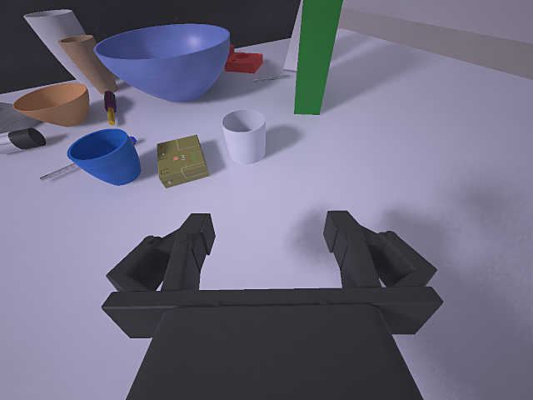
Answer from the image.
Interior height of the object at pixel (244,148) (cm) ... 4
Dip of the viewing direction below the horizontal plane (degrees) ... 53
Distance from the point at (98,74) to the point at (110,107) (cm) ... 10
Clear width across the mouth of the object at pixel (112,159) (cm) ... 5
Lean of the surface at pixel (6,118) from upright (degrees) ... 90
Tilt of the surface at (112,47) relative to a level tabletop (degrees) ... 78
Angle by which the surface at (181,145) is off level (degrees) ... 0
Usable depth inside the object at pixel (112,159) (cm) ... 4
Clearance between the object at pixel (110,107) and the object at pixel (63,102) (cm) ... 2
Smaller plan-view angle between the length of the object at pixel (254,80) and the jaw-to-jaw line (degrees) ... 14
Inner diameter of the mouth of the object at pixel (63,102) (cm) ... 9
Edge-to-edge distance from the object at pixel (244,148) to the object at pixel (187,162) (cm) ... 3
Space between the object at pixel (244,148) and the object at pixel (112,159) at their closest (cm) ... 11
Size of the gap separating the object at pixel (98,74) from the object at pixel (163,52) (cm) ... 3
